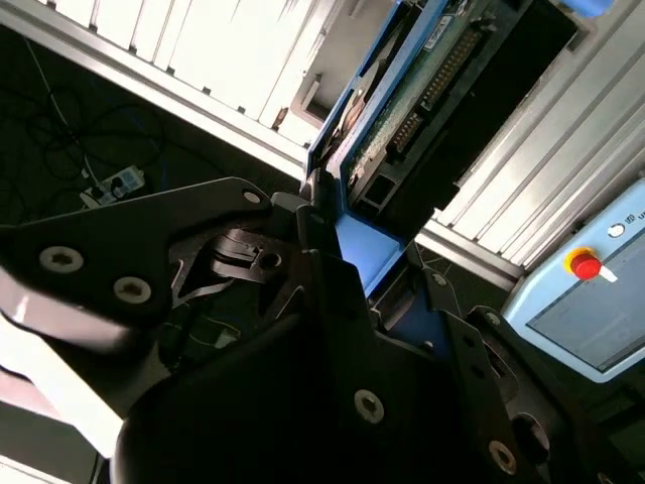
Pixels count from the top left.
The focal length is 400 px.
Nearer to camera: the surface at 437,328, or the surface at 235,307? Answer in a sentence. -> I'd say the surface at 437,328.
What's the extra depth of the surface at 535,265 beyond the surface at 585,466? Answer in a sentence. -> The surface at 535,265 sits 43.0 cm further back.
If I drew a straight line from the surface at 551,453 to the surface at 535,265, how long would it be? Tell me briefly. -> Approximately 47.7 cm.
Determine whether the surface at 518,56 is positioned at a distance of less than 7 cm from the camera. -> no
